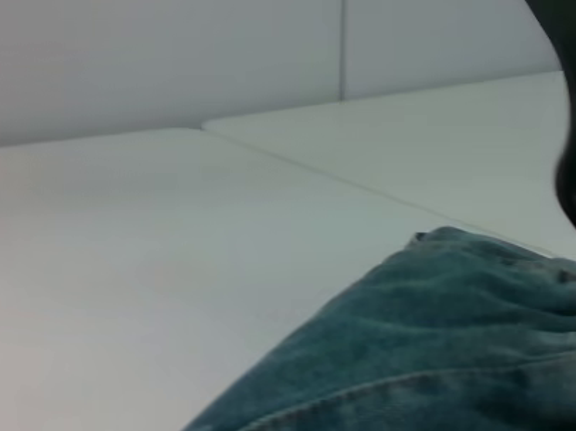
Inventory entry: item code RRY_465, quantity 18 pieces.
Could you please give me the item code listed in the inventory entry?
RRY_465
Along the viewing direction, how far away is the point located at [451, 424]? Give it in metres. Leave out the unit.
0.260
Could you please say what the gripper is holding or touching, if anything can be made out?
Can't tell from this view
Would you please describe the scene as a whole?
A piece of blue-green fabric with a visible seam lies on a plain white surface. Behind the surface is a pale grey upright backdrop with a vertical line in it, and a dark, blurry shape comes in at one edge of the view.
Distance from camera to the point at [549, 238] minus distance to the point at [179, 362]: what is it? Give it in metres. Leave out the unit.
0.155
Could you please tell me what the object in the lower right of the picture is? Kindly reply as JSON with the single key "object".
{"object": "blue-green denim-like fabric item with a stitched seam"}
